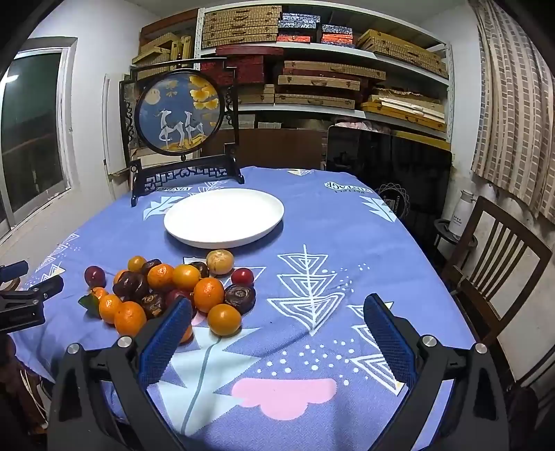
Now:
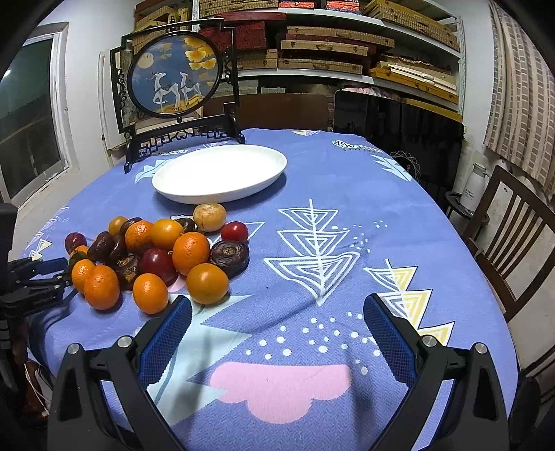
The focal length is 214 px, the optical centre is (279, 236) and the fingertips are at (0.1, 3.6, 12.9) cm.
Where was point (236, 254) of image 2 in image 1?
[246, 296]
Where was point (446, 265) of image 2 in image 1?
[421, 299]
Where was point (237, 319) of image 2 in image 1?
[250, 346]
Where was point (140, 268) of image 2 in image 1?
[165, 305]
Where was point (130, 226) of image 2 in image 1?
[152, 267]
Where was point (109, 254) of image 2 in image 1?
[134, 291]
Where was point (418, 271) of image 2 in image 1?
[393, 306]
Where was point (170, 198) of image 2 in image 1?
[183, 241]
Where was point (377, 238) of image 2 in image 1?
[360, 279]
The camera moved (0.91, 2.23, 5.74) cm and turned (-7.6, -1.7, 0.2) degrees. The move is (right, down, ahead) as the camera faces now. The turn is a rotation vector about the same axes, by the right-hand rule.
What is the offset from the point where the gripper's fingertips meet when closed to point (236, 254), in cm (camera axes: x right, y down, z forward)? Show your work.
Match in image 1: (246, 296)
Lens distortion: small
Without the rotation = (246, 296) rotated by (7.6, 1.7, -0.2) degrees = (253, 266)
Parallax in x = 253 - 236 = 17 px
Pixels from centre = 253 - 279 = -26 px
Depth = (focal length · move right - pixels from centre · move ahead) / parallax = (214 · 0.91 - (-26) · 5.74) / 17 = (194.74 - (-149.24)) / 17 = 343.98 / 17 = 20.2 cm
Right of the camera = (x - centre x) · depth / focal length = (236 - 279) · 20.2 / 214 = -4.1 cm
Down from the camera = (y - centre y) · depth / focal length = (254 - 236) · 20.2 / 214 = 1.7 cm
Offset = (right, down, depth) - fingertips = (-4.1, 1.7, 20.2) - (0.1, 3.6, 12.9) = (-4.2, -1.9, 7.3) cm
Is that point where the fingertips would close? no
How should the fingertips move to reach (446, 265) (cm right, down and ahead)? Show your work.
Match in image 1: (421, 299)
Lens distortion: too large to triangulate
Depth ≈ 20.4 cm
Right of the camera ≈ 20.9 cm
Down from the camera ≈ 3.7 cm
Offset = (right, down, depth) - fingertips = (20.9, 3.7, 20.4) - (0.1, 3.6, 12.9) = (20.8, 0.1, 7.5) cm
Is that point where the fingertips would close? no
